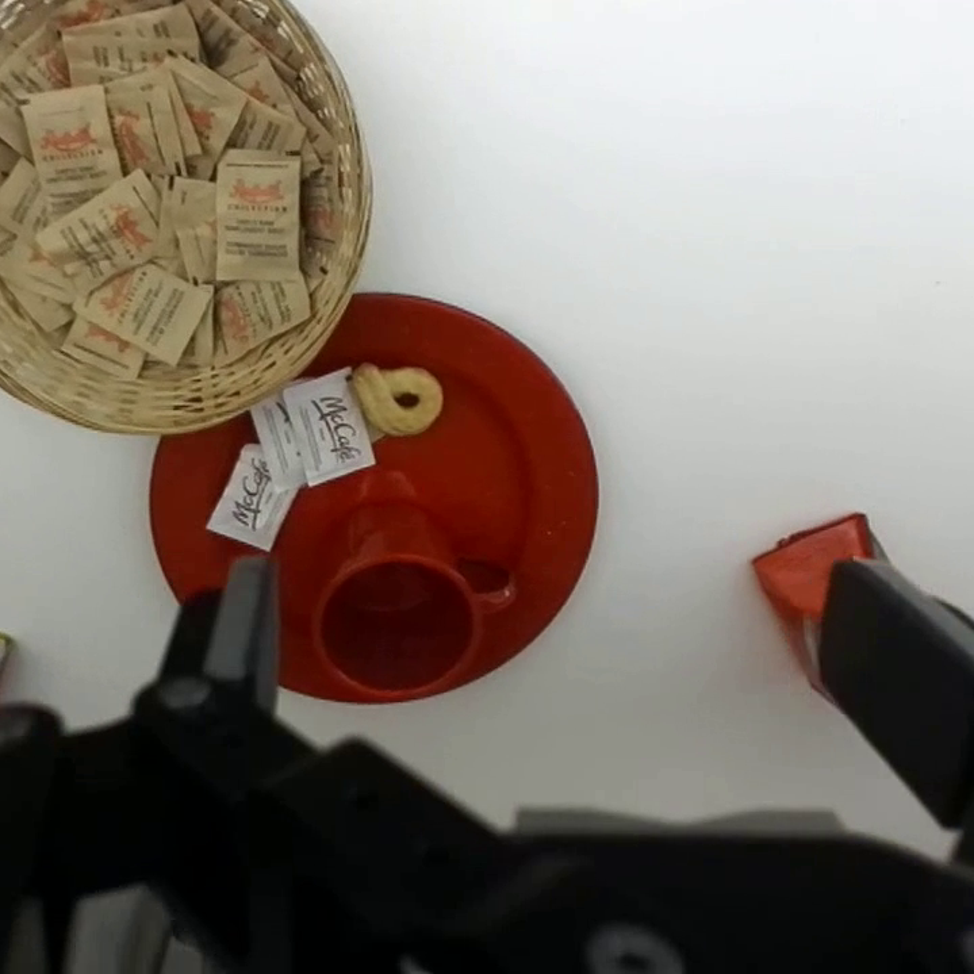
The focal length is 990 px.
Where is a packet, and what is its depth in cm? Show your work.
Position in the image: (257, 177)
Edges: (259, 153), (259, 280)
Size in the image = 280 - 153 = 127 px
True size ≈ 6.1 cm
Distance = focal length × true size / size in the image = 990 × 6.1 / 127 = 47.6 cm
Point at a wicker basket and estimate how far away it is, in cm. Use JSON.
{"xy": [173, 401], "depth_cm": 51.3}
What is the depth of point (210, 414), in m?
0.51
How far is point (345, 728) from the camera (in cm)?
66.6
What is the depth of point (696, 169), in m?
0.53
